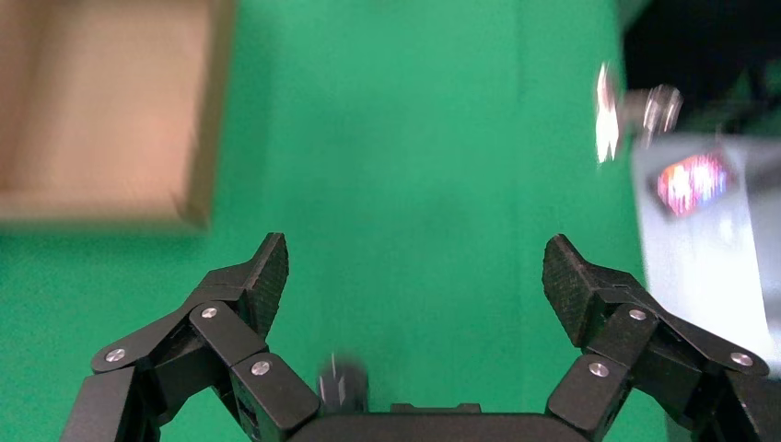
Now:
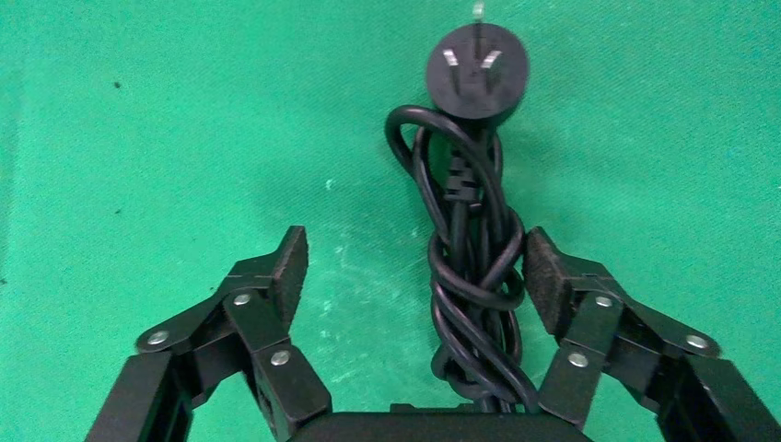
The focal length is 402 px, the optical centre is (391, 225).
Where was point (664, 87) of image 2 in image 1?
[471, 375]
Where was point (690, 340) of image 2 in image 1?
on the gripper
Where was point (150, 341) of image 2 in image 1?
on the gripper
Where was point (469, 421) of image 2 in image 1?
on the gripper
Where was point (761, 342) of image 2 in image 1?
out of view
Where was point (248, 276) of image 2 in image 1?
on the gripper
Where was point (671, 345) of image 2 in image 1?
on the gripper
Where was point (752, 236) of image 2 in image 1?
out of view
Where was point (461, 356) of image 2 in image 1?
out of view
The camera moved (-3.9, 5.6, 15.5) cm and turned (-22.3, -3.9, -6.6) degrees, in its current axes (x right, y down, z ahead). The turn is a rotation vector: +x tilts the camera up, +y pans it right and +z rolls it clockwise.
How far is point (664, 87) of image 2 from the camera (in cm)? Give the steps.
Match in image 1: (471, 375)
Lens distortion: small
Corrected for the turn = (471, 375) rotated by (22.3, 3.9, 6.6) degrees = (486, 222)
Disparity in x = 486 - 664 = -178 px
Pixels from centre = 486 - 391 = 95 px
Depth = (focal length · move right - pixels from centre · move ahead) / disparity = (402 · (-3.9) - 95 · 15.5) / (-178) = (-1567.8 - 1472.5) / (-178) = -3040.3 / (-178) = 17.1 cm
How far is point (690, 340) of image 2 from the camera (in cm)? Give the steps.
Match in image 1: it moves with the camera, so can't triangulate
Depth by eye ≈ 10.1 cm
